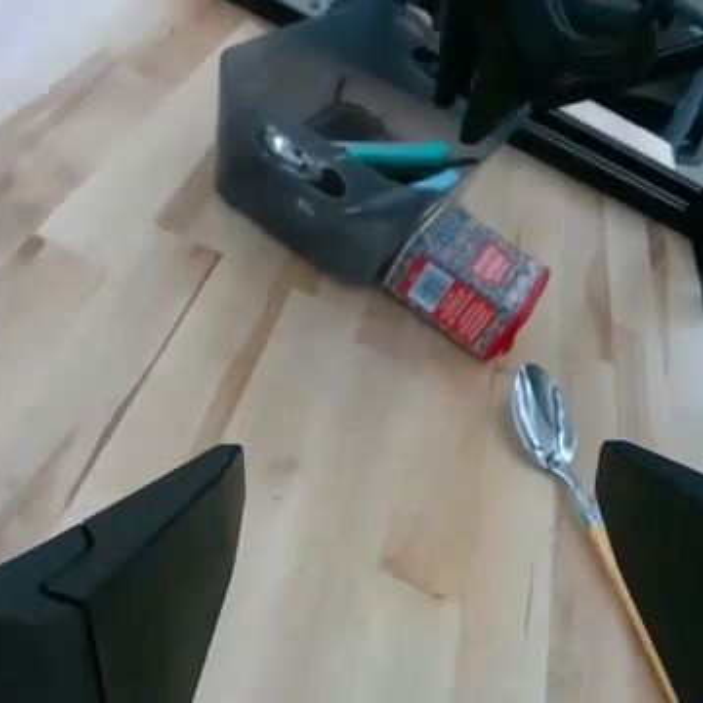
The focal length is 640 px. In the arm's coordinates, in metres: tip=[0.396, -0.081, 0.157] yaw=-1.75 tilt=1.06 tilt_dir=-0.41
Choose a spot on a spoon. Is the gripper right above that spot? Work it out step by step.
Spoon: at (537, 403)
Spot straight below the gripper: (219, 674)
Error right in the picture ~ 0.160 m
Error up in the picture ~ 0.154 m
Picture right, in the arm's axes = (cos(yaw), sin(yaw)) = (cos(-1.75), sin(-1.75)) = (-0.178, -0.984)
Picture up, in the arm's axes = (-sin(yaw), cos(yaw)) = (0.984, -0.178)
Move = error right * picture right + error up * picture up = 0.160 * (-0.178, -0.984) + 0.154 * (0.984, -0.178) = (0.123, -0.185) m
Target = tip + move = (0.396, -0.081) + (0.123, -0.185) = (0.519, -0.266) m
Distance to move = sqrt(0.123**2 + (-0.185)**2) = 0.222 m
Lined up (within 0.02 m)? 0.222 >= 0.02, so no
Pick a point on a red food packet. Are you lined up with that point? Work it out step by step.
Red food packet: at (467, 280)
Spot straight below the gripper: (219, 674)
Error right in the picture ~ 0.104 m
Error up in the picture ~ 0.207 m
Picture right, in the arm's axes = (cos(yaw), sin(yaw)) = (cos(-1.75), sin(-1.75)) = (-0.178, -0.984)
Picture up, in the arm's axes = (-sin(yaw), cos(yaw)) = (0.984, -0.178)
Move = error right * picture right + error up * picture up = 0.104 * (-0.178, -0.984) + 0.207 * (0.984, -0.178) = (0.185, -0.139) m
Target = tip + move = (0.396, -0.081) + (0.185, -0.139) = (0.581, -0.220) m
Distance to move = sqrt(0.185**2 + (-0.139)**2) = 0.231 m
Lined up (within 0.02 m)? 0.231 >= 0.02, so no
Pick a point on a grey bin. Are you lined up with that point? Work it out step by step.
Grey bin: at (329, 81)
Spot straight below the gripper: (219, 674)
Error right in the picture ~ 0.018 m
Error up in the picture ~ 0.404 m
Picture right, in the arm's axes = (cos(yaw), sin(yaw)) = (cos(-1.75), sin(-1.75)) = (-0.178, -0.984)
Picture up, in the arm's axes = (-sin(yaw), cos(yaw)) = (0.984, -0.178)
Move = error right * picture right + error up * picture up = 0.018 * (-0.178, -0.984) + 0.404 * (0.984, -0.178) = (0.394, -0.090) m
Target = tip + move = (0.396, -0.081) + (0.394, -0.090) = (0.790, -0.171) m
Distance to move = sqrt(0.394**2 + (-0.090)**2) = 0.404 m
Lined up (within 0.02 m)? 0.404 >= 0.02, so no
